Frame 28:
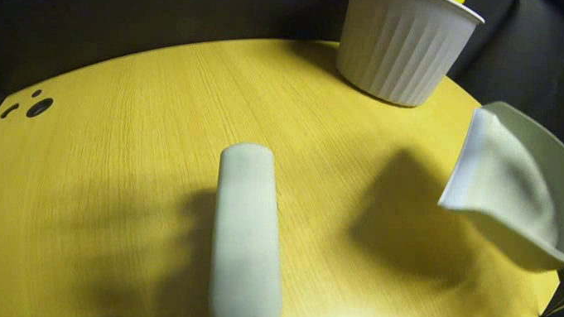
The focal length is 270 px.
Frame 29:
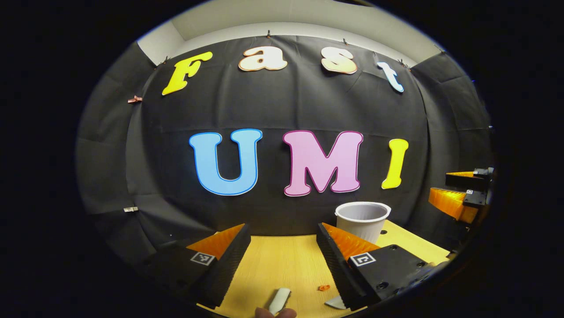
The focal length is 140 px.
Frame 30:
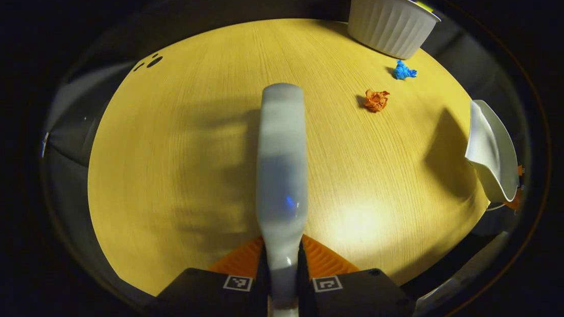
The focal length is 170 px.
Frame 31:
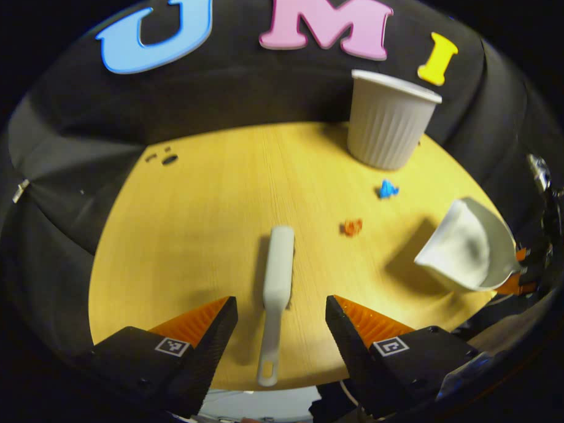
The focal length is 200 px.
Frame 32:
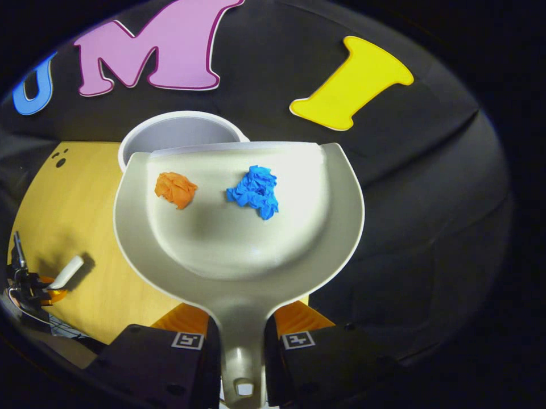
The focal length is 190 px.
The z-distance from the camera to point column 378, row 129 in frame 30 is 17 cm.
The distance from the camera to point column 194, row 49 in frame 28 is 45 cm.
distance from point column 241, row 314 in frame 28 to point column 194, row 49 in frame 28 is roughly 49 cm
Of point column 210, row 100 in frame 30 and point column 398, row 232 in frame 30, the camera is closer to point column 398, row 232 in frame 30.
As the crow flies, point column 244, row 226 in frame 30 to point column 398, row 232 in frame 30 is 17 cm.
